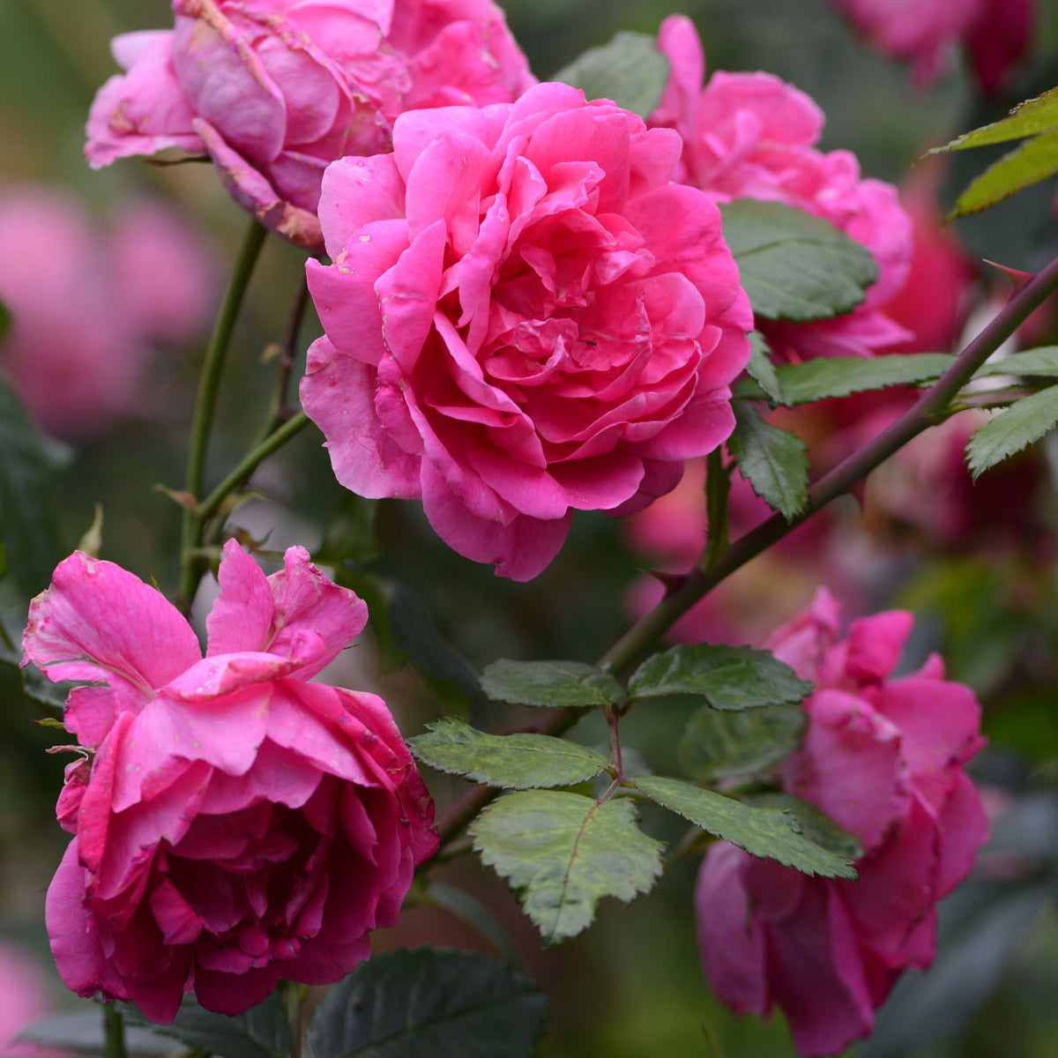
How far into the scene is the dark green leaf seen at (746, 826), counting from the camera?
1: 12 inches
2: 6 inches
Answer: 1
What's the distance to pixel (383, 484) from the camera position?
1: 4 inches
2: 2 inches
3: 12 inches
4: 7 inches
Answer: 3
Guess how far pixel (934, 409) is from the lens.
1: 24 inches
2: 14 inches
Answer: 2
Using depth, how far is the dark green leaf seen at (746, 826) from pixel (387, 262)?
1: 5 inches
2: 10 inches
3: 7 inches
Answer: 1
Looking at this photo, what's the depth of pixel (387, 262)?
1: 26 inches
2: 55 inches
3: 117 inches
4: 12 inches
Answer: 4
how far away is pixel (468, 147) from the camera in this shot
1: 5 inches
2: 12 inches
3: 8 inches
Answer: 2
